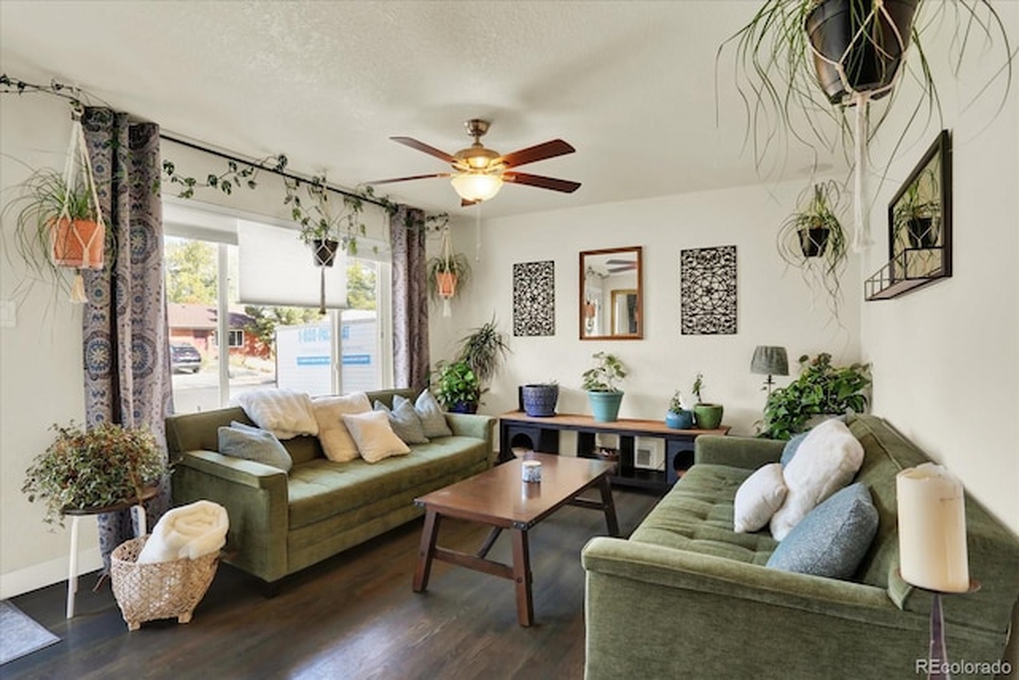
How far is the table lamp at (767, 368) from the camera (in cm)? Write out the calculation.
Edge pixels: (769, 345), (769, 393)
Actual size: about 34.8 cm
Size in the image = 393 - 345 = 48 px
Focal length: about 540 px
Distance = focal length * actual size / size in the image = 540 * 34.8 / 48 = 391.5 cm
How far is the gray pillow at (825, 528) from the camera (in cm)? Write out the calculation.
Edge pixels: (776, 570), (864, 483)
Actual size: about 35.3 cm
Size in the image = sqrt((864 - 776)^2 + (570 - 483)^2) = 124 px
Distance = focal length * actual size / size in the image = 540 * 35.3 / 124 = 153.7 cm
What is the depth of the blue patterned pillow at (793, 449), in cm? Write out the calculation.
Edge pixels: (806, 430), (783, 466)
Actual size: about 21.2 cm
Size in the image = sqrt((806 - 783)^2 + (466 - 430)^2) = 43 px
Distance = focal length * actual size / size in the image = 540 * 21.2 / 43 = 266.2 cm
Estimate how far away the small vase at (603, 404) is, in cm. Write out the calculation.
Edge pixels: (587, 395), (623, 395)
Actual size: about 30.5 cm
Size in the image = 623 - 587 = 36 px
Distance = focal length * actual size / size in the image = 540 * 30.5 / 36 = 457.5 cm
